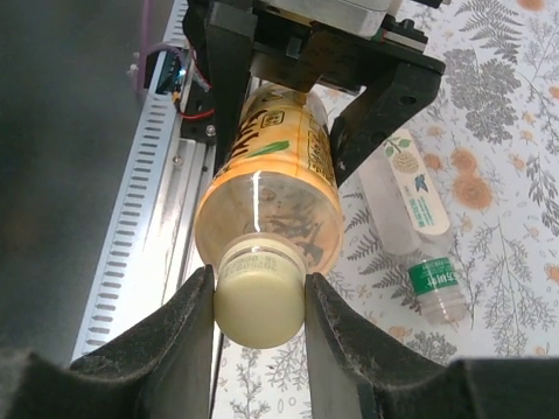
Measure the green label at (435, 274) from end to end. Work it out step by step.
True size ~ 4.0 cm
Edge pixels: (410, 281), (453, 270)
Apparent size = sqrt((453 - 410)**2 + (281 - 270)**2) = 44 px
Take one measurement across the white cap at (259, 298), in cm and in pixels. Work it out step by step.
True size ~ 3.6 cm
Edge pixels: (257, 348), (262, 237)
Apparent size = sqrt((262 - 257)**2 + (348 - 237)**2) = 111 px
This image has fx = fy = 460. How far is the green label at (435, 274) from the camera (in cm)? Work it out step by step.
Distance from the camera = focal length * true size / apparent size = 460 * 4.0 / 44 = 41.8 cm
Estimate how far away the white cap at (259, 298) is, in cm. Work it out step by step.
Distance from the camera = focal length * true size / apparent size = 460 * 3.6 / 111 = 14.9 cm
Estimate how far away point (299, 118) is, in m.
0.224
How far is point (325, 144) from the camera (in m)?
0.229
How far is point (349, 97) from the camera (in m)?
0.566
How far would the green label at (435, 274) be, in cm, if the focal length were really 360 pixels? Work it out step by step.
Distance from the camera = focal length * true size / apparent size = 360 * 4.0 / 44 = 32.7 cm
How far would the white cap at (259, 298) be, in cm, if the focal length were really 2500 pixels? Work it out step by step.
Distance from the camera = focal length * true size / apparent size = 2500 * 3.6 / 111 = 81.1 cm
